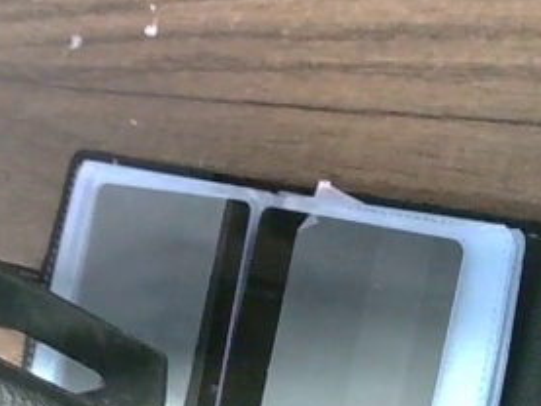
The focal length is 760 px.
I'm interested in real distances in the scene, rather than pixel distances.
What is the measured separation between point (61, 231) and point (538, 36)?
0.145m

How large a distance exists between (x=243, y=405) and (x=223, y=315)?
0.077 feet

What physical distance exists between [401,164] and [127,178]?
0.081 meters

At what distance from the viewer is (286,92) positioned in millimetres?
215

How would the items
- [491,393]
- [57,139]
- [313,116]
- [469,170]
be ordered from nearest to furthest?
[491,393] → [469,170] → [313,116] → [57,139]

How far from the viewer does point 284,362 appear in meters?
0.188

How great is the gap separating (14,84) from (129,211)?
84 mm

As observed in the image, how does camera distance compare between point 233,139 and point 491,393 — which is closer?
point 491,393

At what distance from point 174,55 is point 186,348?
9.2cm

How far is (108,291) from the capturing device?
221mm

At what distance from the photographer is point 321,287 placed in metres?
0.187

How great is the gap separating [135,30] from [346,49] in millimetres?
76

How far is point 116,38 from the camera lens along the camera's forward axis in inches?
9.82

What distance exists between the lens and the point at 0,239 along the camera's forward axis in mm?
260

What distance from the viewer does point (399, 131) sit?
0.197 metres

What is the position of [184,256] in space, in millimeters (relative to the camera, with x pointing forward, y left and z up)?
(209, 24, -15)

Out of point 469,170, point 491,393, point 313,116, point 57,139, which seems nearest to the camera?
point 491,393

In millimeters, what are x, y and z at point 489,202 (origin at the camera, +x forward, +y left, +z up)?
(184, -51, 0)

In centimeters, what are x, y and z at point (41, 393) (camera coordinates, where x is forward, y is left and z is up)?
(11.5, 3.5, -3.0)

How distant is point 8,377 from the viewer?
114 millimetres

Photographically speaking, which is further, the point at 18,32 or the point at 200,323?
the point at 18,32

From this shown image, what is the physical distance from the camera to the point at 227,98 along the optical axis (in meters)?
0.224

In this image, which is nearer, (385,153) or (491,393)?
(491,393)
